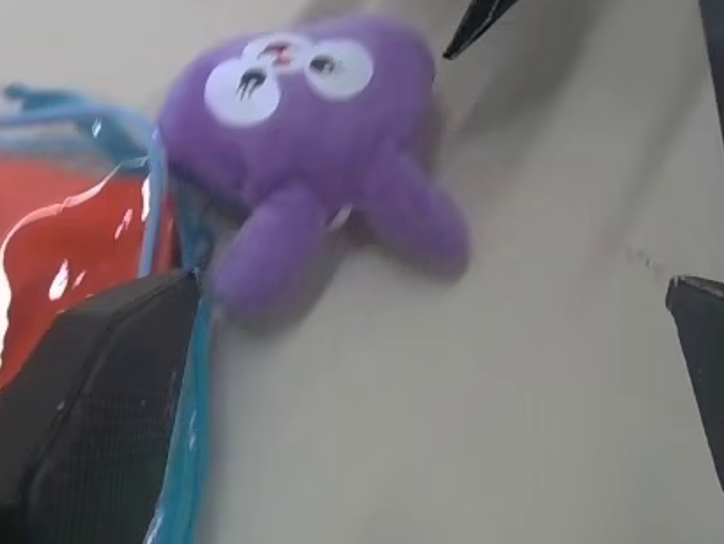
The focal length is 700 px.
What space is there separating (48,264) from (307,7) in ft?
0.421

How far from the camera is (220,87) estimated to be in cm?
21.8

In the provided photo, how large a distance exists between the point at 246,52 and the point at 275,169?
0.150 ft

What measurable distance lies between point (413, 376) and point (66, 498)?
0.150 meters

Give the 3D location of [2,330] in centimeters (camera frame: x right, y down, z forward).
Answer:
(-10.2, 1.6, 20.1)

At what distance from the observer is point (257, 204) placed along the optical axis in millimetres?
217

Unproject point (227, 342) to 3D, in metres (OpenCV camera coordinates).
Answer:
(-0.040, 0.021, 0.214)

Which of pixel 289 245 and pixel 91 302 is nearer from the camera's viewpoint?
pixel 91 302

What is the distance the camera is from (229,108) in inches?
8.46

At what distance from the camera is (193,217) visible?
0.224 meters

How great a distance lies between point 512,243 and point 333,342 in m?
0.064

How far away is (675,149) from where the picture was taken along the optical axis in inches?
9.19

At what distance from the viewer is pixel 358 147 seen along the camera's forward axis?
215 millimetres

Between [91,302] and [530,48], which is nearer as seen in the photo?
[91,302]

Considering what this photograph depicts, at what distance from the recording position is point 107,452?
7.1 centimetres

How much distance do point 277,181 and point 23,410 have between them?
15.5 centimetres

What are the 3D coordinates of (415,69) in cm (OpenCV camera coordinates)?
(1.8, -6.7, 22.9)

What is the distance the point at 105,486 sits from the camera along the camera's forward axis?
0.070m

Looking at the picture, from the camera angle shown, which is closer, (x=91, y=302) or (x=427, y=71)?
(x=91, y=302)

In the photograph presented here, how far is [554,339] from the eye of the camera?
209 mm

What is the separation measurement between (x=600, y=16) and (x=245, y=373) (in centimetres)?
18.3
